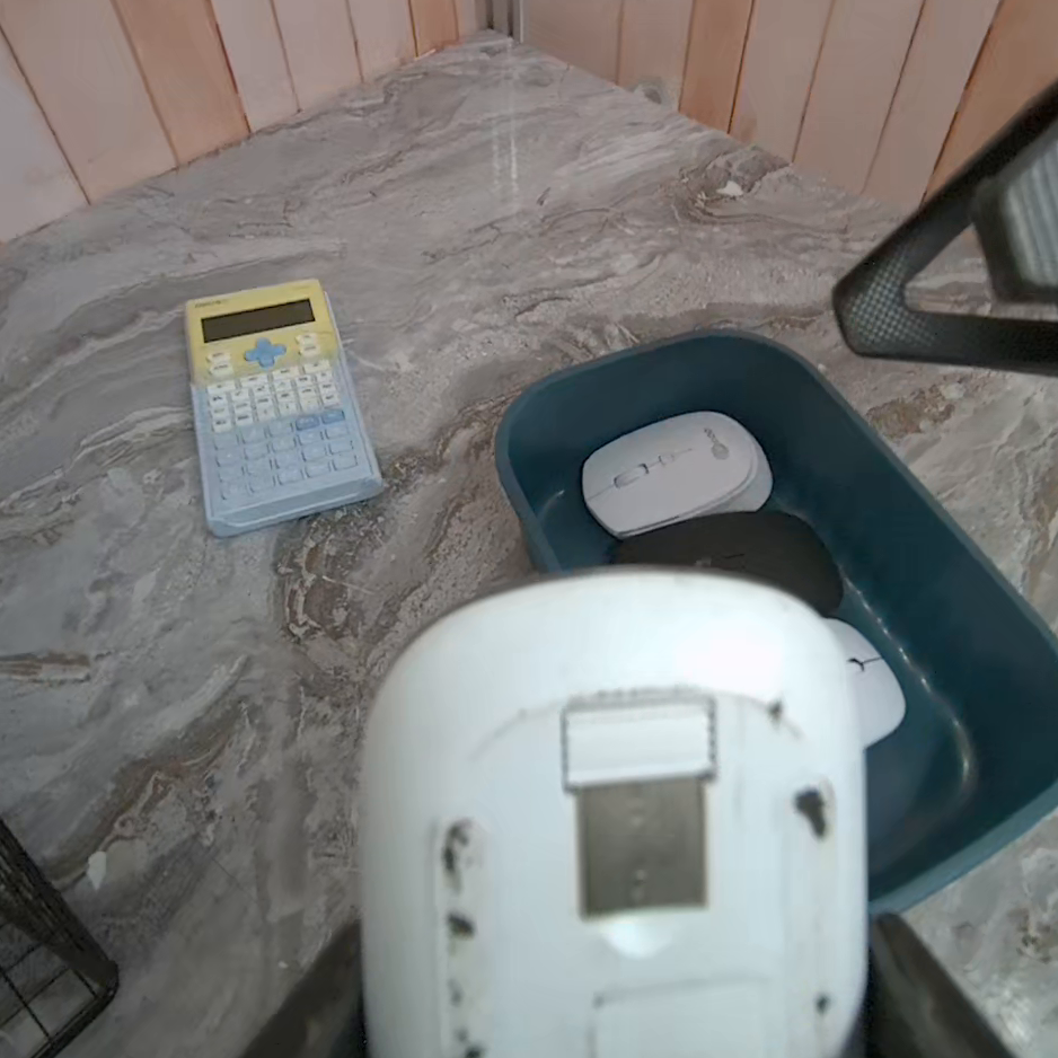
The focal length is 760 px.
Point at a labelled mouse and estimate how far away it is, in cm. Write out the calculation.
Pixel: (763, 544)
Edges: (658, 528), (839, 573)
Apparent size = √((839 - 658)² + (573 - 528)²) = 187 px
Actual size ≈ 9.0 cm
Depth = focal length × actual size / apparent size = 760 × 9.0 / 187 = 36.6 cm
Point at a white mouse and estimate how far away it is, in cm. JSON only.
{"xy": [882, 717], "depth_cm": 31.6}
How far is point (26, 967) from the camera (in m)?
0.25
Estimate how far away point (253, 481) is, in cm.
36.2
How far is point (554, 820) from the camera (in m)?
0.07
